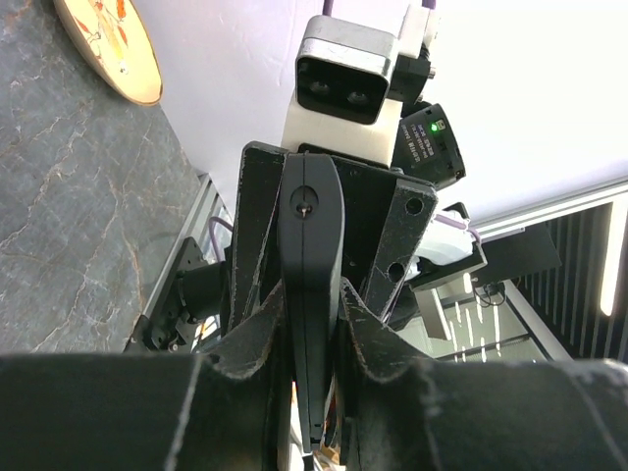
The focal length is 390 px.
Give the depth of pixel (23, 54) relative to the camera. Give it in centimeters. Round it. ~34cm
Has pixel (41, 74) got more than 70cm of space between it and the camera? no
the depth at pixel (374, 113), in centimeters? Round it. ~18cm
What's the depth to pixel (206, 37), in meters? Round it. ~0.59m
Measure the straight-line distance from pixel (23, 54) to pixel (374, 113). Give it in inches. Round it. ~14in
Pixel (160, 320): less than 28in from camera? yes
